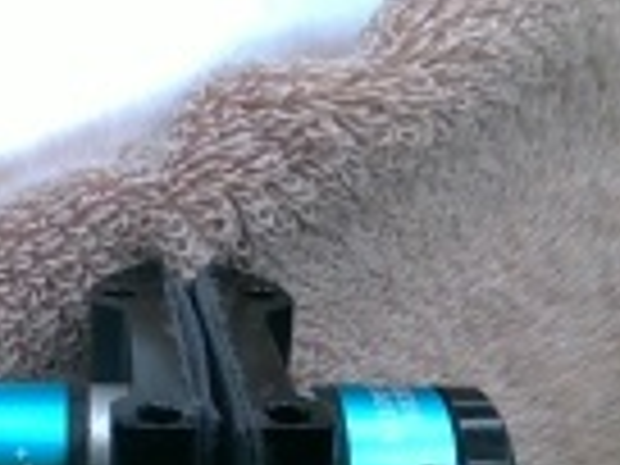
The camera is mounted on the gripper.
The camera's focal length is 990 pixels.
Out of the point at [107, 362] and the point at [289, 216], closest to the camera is the point at [107, 362].
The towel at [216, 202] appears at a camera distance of 121 mm.
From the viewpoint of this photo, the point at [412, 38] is 137 mm away.
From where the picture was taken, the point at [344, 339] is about 143 mm away.
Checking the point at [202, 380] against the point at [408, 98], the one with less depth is the point at [202, 380].
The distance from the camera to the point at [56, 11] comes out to 269 mm.
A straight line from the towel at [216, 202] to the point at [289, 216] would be 11 mm long.
